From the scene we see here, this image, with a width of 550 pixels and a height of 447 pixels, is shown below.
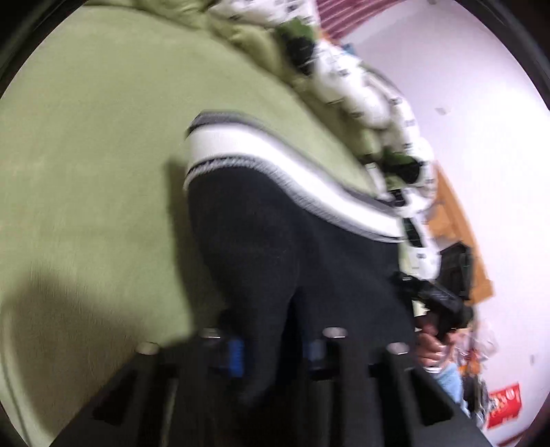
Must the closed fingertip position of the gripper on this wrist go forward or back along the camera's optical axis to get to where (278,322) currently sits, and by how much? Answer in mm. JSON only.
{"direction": "back", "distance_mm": 31}

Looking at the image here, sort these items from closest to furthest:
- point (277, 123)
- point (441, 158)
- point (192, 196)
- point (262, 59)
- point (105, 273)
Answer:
point (105, 273) → point (192, 196) → point (277, 123) → point (262, 59) → point (441, 158)

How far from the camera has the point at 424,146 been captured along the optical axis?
0.61 meters

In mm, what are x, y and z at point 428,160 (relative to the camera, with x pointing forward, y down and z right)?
(601, -301, 596)

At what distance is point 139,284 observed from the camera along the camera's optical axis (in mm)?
94

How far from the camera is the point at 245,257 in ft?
0.34

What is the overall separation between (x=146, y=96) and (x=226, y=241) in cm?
17.7

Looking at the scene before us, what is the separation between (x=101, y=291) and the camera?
77 mm

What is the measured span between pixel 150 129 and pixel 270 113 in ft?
0.78

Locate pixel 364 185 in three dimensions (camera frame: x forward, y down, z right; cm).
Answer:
(58.8, -16.3, 28.2)

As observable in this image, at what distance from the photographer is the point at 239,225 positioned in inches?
4.21

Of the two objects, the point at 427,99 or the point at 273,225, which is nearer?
the point at 273,225

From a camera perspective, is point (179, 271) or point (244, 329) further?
point (179, 271)

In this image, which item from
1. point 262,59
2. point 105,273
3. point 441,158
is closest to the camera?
point 105,273

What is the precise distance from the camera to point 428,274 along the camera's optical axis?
2.425ft

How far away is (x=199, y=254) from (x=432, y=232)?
1355 mm

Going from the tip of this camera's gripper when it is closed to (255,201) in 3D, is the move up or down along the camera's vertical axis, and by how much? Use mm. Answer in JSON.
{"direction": "up", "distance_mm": 55}

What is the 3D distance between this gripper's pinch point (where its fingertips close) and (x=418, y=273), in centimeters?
87.5

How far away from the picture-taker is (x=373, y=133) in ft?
1.94

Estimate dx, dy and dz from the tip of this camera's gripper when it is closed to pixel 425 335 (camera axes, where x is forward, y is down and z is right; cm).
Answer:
(10.6, 11.3, 23.7)

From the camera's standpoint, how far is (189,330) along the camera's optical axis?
10.3 cm

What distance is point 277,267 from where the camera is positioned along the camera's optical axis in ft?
0.35

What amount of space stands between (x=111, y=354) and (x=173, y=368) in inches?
1.46

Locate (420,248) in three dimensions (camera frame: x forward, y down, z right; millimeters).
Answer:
(782, 42, 669)

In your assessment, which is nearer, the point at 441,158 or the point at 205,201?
the point at 205,201

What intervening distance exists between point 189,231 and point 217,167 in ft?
0.16

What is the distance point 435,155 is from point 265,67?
51.76 inches
